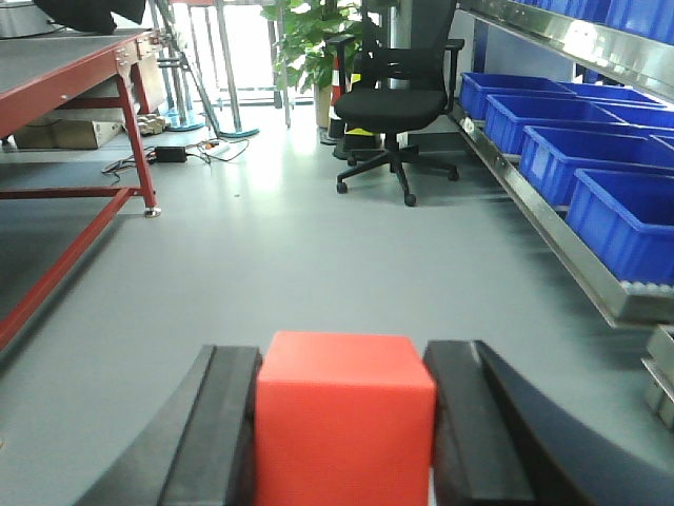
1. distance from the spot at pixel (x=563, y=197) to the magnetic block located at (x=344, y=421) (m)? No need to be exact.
Close to 1.7 meters.
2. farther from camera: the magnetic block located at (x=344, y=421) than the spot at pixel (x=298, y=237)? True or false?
false
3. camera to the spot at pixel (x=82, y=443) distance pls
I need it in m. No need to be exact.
Roughly 1.4 meters from the viewpoint.
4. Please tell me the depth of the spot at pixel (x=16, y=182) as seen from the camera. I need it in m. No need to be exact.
Roughly 2.9 meters.
